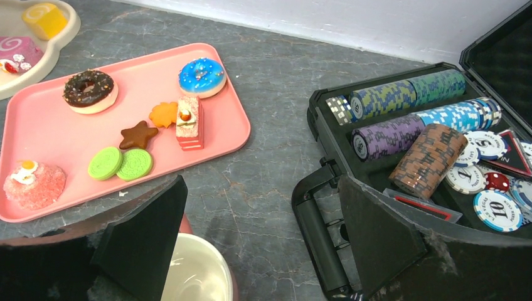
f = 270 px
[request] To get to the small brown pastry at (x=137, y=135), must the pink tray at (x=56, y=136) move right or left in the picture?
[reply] Right
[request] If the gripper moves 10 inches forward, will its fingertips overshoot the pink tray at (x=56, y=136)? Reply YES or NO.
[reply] YES
